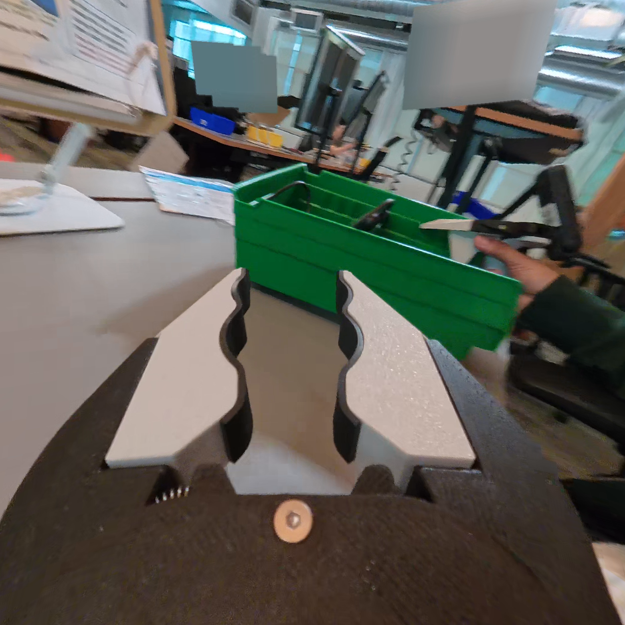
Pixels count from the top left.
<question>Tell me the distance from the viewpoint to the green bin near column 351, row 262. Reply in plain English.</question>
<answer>About 12 inches.</answer>
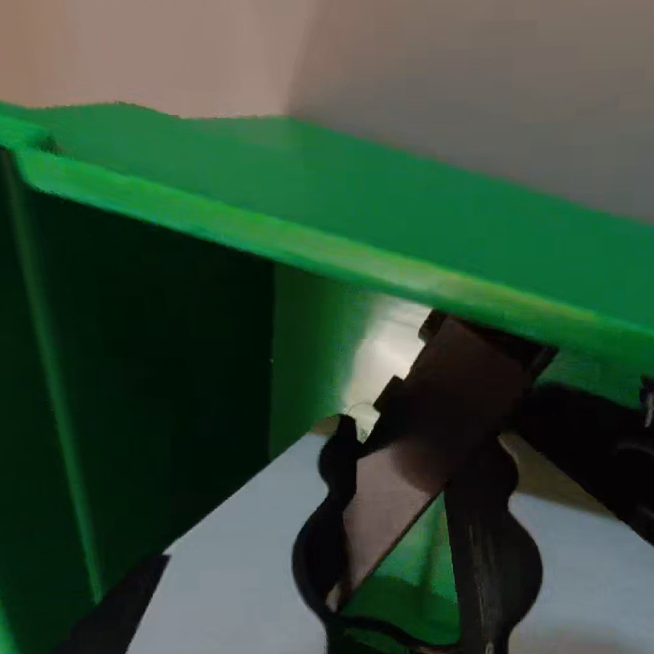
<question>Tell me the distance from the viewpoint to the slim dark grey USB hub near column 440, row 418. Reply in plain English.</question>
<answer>About 5 inches.</answer>
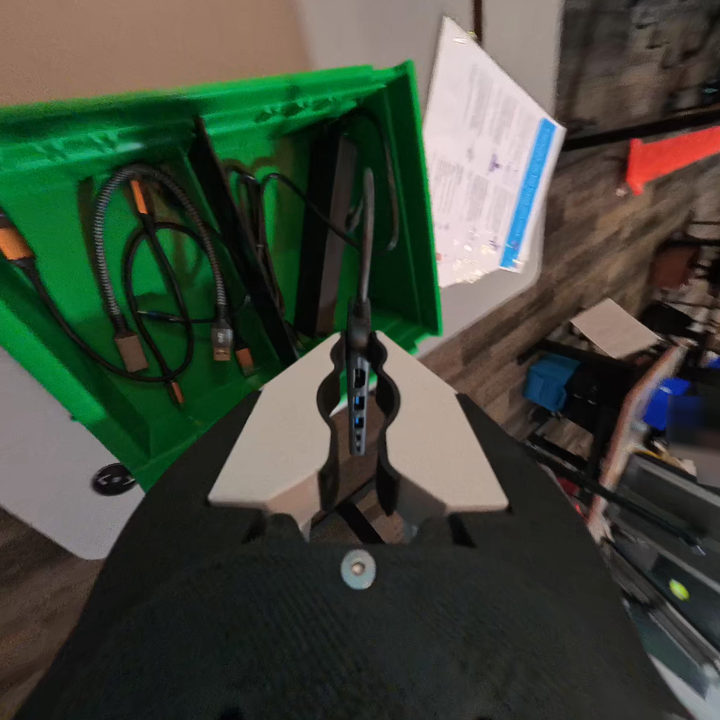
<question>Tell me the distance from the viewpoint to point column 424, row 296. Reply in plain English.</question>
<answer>About 12 inches.</answer>
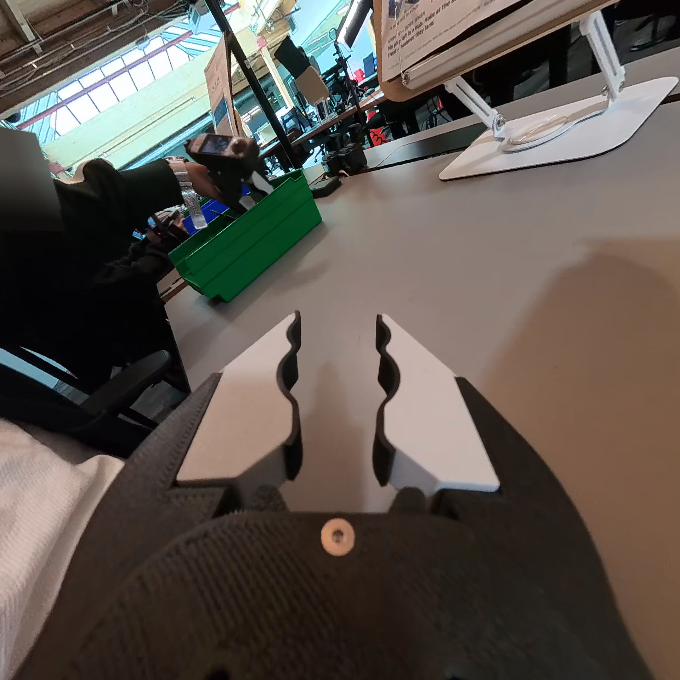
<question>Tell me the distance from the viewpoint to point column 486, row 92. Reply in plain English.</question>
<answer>About 61 inches.</answer>
